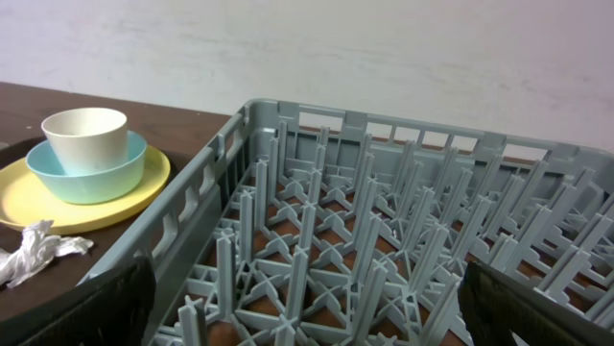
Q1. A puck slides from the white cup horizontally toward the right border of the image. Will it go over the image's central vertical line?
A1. yes

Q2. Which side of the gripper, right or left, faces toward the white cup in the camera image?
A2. left

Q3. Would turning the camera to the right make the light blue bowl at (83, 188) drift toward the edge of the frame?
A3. yes

